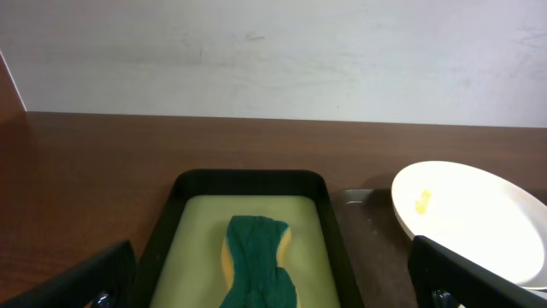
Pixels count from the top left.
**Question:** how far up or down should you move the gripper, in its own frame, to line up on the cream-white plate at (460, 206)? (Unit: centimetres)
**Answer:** Down 16cm

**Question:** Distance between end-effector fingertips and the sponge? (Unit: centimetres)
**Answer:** 19cm

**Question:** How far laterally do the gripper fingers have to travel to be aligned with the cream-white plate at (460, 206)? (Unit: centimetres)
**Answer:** Right 25cm

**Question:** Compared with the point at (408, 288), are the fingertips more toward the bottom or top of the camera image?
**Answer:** Top

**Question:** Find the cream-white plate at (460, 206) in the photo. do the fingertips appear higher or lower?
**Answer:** Lower

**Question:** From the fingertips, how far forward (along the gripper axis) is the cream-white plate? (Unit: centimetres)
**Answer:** 24cm

